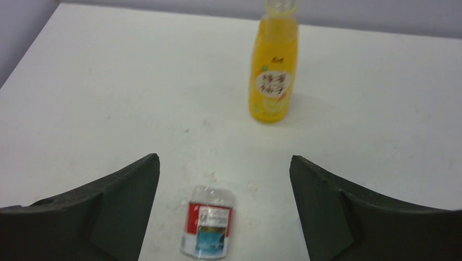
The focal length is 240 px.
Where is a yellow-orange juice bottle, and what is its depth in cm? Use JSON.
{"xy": [276, 41], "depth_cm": 25.6}
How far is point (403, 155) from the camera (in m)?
0.361
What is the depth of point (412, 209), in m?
0.066
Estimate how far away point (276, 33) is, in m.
0.252
